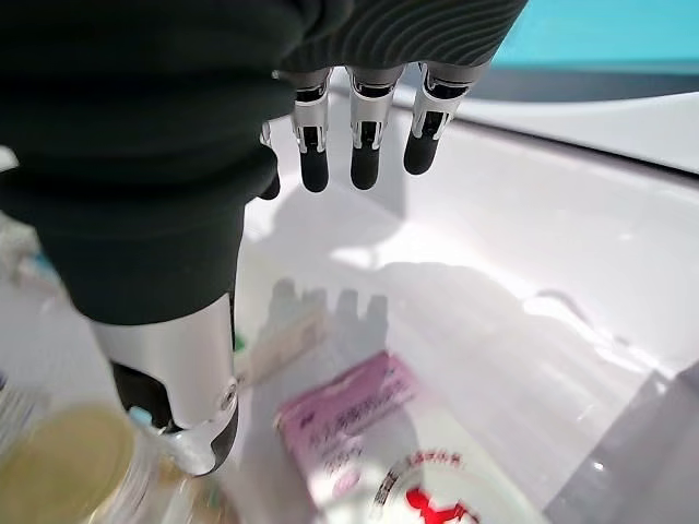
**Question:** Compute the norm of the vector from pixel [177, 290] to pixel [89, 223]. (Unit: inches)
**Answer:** 0.7 in

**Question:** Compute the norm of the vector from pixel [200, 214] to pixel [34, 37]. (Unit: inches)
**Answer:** 1.1 in

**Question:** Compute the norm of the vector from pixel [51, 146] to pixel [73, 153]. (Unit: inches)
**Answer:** 0.1 in

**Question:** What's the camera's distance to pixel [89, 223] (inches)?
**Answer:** 1.9 in

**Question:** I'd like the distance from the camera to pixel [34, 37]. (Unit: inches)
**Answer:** 1.5 in

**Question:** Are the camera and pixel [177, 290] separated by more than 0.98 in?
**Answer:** Yes

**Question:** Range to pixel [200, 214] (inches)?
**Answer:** 2.1 in

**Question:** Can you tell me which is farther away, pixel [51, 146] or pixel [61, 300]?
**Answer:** Pixel [61, 300]

